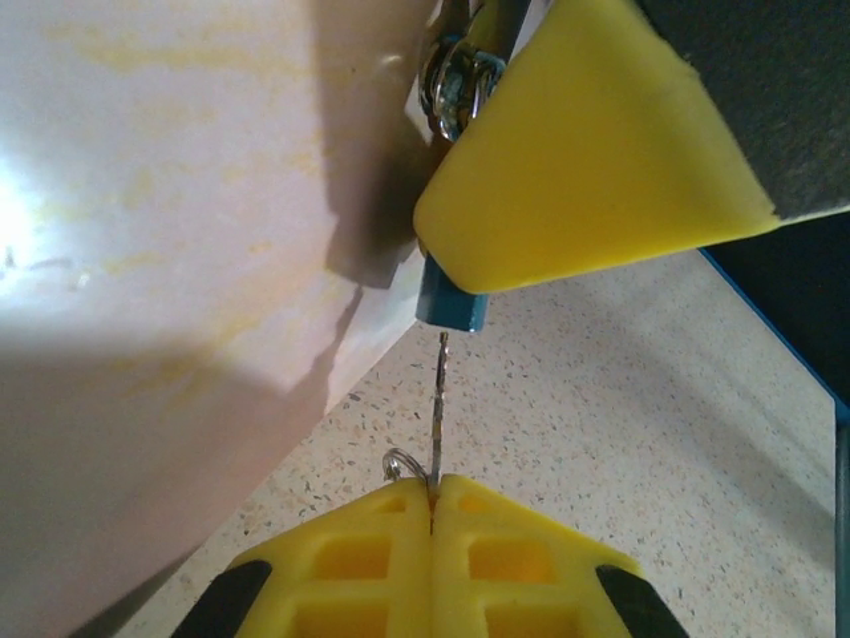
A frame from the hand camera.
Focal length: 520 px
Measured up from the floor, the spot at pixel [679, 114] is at 15.3 centimetres.
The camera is 16.0 centimetres above the floor.
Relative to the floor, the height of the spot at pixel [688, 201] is 14.8 centimetres.
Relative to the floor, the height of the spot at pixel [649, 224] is 14.4 centimetres.
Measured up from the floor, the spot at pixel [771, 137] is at 15.7 centimetres.
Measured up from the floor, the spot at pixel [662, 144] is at 15.0 centimetres.
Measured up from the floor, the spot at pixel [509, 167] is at 13.7 centimetres.
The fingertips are 8.4 centimetres off the floor.
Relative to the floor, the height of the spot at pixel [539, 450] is 0.0 centimetres.
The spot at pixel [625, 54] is 15.4 centimetres above the floor.
